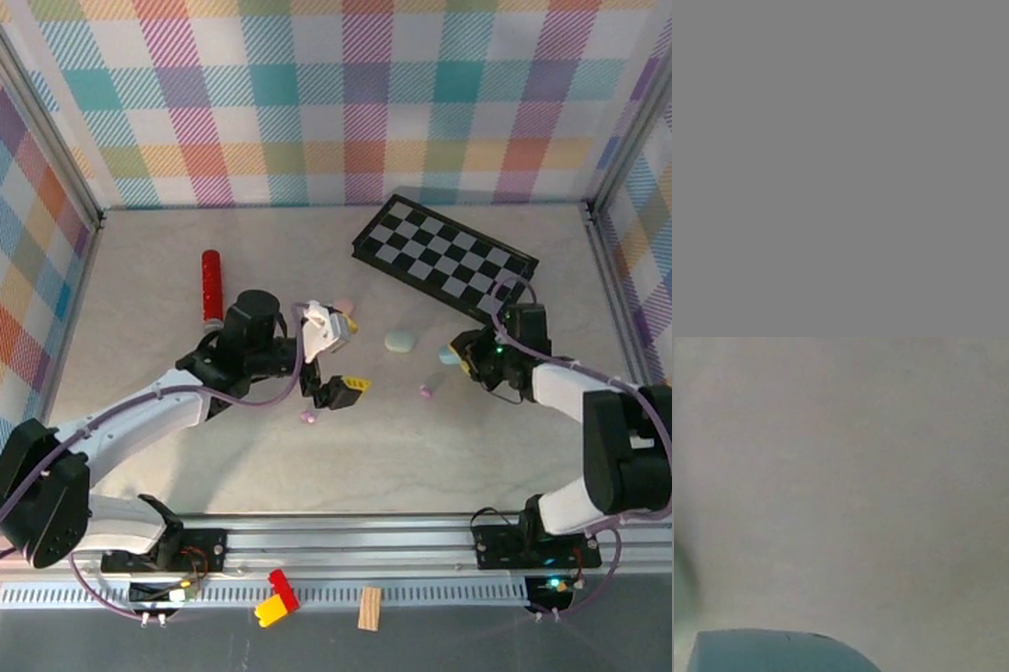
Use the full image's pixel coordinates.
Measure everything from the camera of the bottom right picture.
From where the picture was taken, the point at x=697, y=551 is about 0.175 m away.
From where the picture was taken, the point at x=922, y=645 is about 0.131 m away.
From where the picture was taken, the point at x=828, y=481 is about 0.135 m away.
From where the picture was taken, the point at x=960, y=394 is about 0.109 m away.
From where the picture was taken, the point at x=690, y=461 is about 0.165 m away.
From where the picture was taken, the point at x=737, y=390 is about 0.145 m away.
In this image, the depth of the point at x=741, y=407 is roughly 0.146 m.
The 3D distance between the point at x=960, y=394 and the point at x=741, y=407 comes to 0.055 m.
